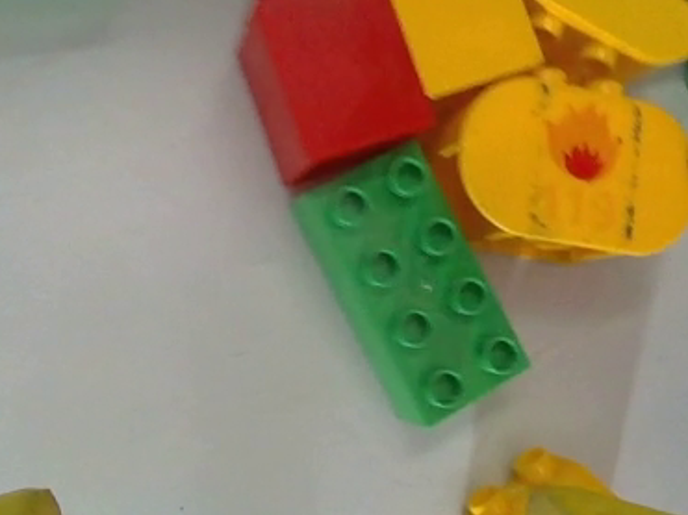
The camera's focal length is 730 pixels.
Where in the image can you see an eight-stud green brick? (410, 284)
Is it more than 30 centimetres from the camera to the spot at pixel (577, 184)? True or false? false
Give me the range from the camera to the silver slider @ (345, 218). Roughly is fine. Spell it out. can't see any silver slider
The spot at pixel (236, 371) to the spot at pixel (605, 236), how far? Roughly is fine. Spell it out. nine centimetres
